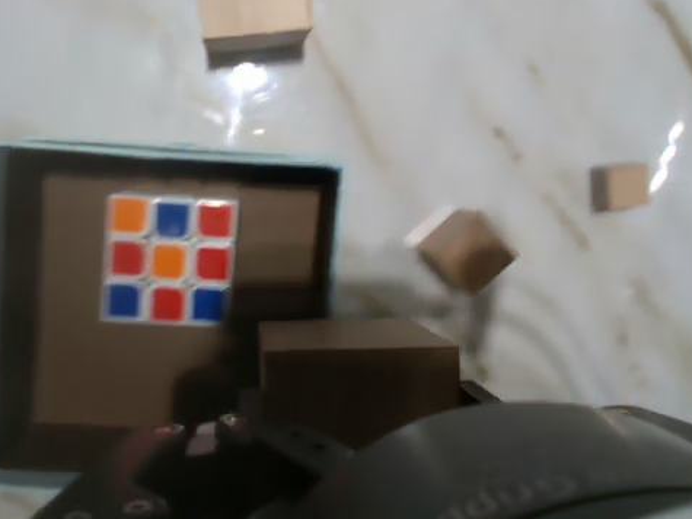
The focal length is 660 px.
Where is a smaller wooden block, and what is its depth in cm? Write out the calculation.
Location: (619, 182)
Edge pixels: (620, 165), (620, 209)
Apparent size = 209 - 165 = 44 px
Real size ≈ 2.1 cm
Depth = focal length × real size / apparent size = 660 × 2.1 / 44 = 31.5 cm
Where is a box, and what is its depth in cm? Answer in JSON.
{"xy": [89, 378], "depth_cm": 35.2}
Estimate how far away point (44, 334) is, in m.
0.348
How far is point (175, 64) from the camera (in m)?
0.332
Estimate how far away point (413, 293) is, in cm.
35.2
